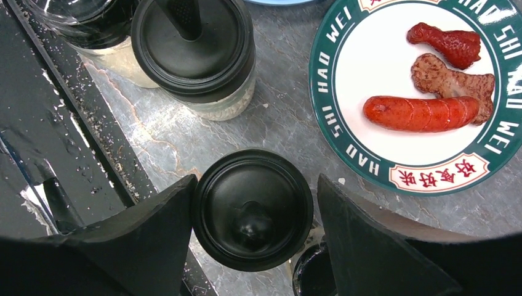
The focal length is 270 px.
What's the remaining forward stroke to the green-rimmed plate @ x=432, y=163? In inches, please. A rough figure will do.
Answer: That'd be 2 in.
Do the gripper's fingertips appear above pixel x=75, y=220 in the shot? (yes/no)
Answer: Yes.
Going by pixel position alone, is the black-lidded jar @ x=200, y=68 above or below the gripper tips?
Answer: The black-lidded jar @ x=200, y=68 appears above the gripper tips in the picture.
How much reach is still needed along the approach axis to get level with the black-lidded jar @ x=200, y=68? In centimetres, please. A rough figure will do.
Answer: 3 cm in the pointing direction.
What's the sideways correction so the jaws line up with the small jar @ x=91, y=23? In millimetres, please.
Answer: Just about 84 mm left.
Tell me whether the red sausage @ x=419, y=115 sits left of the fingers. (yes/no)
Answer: no
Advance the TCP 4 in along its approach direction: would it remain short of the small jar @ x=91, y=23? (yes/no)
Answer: no
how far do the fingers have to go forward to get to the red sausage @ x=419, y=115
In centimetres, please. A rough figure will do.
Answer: 7 cm ahead.
